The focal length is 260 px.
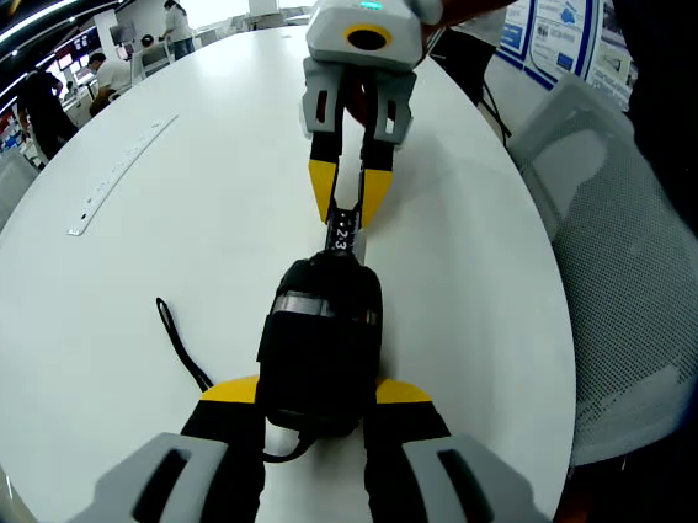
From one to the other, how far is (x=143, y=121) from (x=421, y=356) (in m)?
0.69

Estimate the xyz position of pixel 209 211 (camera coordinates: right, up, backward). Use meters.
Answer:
(-0.142, 0.053, -0.239)

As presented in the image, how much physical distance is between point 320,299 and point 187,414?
14.6cm

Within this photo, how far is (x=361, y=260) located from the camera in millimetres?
211

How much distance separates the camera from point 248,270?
0.20 m

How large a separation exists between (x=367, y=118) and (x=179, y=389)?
25.6 cm

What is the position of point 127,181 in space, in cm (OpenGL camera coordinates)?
(-32.8, 12.4, -27.4)

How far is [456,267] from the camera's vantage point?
0.21m

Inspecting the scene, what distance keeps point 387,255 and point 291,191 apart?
118 mm

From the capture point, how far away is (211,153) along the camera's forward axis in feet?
0.98

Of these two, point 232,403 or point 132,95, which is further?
point 132,95

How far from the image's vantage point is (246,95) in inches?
16.23

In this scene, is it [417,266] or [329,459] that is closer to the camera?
[329,459]

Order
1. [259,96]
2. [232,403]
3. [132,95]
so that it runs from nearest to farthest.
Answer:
[232,403] → [259,96] → [132,95]

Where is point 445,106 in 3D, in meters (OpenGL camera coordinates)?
(0.186, 0.286, -0.403)

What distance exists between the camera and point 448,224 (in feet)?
0.79

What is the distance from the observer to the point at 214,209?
240 mm

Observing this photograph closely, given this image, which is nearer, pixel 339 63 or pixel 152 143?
pixel 339 63

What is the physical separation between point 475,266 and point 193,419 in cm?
22.9

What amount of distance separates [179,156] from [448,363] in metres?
0.41

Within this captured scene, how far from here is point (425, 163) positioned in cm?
29.2

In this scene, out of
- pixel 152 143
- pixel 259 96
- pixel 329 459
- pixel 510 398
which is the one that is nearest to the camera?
pixel 329 459

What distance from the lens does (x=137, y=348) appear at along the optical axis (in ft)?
0.51
